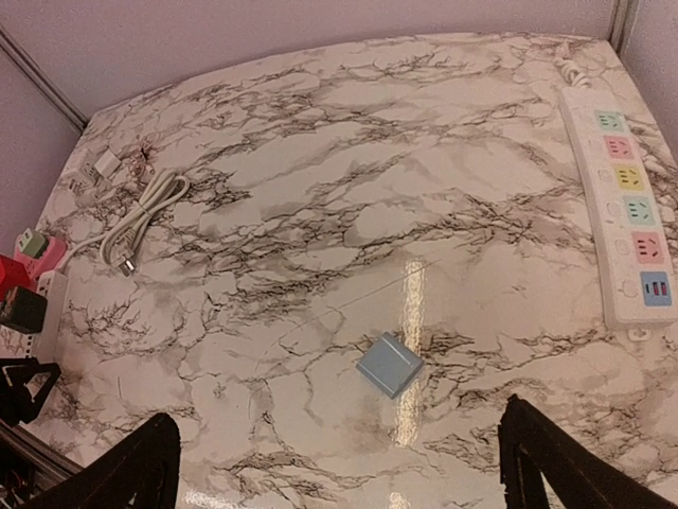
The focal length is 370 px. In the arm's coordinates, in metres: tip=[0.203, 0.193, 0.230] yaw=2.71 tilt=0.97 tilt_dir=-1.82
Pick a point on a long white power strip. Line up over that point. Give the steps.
Long white power strip: pixel (634, 259)
Going straight down, the gripper lands at: (401, 431)
Error right in the picture ≈ 0.240 m
Error up in the picture ≈ 0.114 m
Picture right, in the arm's axes = (cos(yaw), sin(yaw)) = (cos(2.71), sin(2.71)) = (-0.908, 0.418)
Picture up, in the arm's axes = (-sin(yaw), cos(yaw)) = (-0.418, -0.908)
Move = error right × picture right + error up × picture up = 0.240 × (-0.908, 0.418) + 0.114 × (-0.418, -0.908) = (-0.266, -0.003) m
New position = tip + move = (0.203, 0.193) + (-0.266, -0.003) = (-0.063, 0.190) m
Distance to move = √((-0.266)² + (-0.003)²) = 0.266 m
Lined up before the move (within 0.02 m)? 0.266 ≥ 0.02, so no
